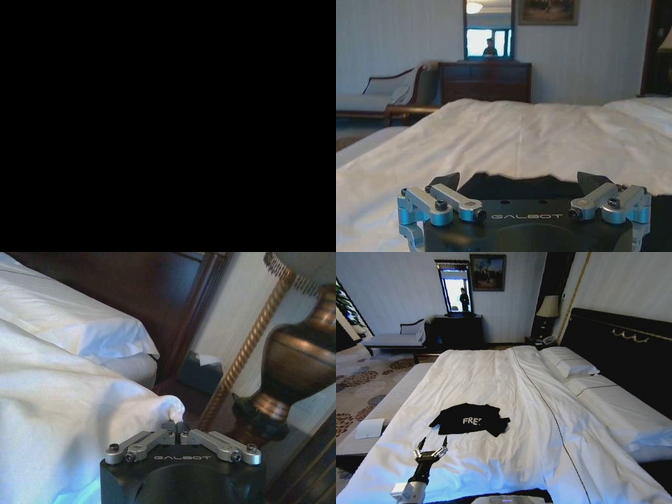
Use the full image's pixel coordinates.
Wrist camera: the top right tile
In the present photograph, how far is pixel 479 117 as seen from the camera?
51.35 inches

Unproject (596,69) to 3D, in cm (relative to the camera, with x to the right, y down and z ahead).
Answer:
(129.7, -79.1, 361.0)

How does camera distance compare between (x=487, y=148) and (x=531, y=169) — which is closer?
(x=531, y=169)

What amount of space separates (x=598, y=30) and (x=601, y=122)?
8.942 ft

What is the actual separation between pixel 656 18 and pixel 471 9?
95.16 inches

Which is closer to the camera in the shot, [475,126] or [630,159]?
[630,159]

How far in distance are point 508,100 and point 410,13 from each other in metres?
1.866

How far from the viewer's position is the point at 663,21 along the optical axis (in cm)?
322.8

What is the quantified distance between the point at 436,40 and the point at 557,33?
1.715m

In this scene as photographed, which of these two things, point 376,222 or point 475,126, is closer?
point 376,222

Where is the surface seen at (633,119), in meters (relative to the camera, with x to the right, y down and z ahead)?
(0.637, -0.031, 1.266)

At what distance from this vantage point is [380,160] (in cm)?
72.0

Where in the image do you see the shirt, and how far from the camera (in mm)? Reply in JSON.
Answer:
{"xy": [556, 186], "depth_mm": 600}

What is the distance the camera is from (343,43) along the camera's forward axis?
3735 mm

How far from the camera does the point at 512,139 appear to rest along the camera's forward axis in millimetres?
954

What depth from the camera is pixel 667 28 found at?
126.48 inches

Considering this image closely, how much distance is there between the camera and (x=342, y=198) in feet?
1.686

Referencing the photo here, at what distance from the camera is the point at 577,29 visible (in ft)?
11.462
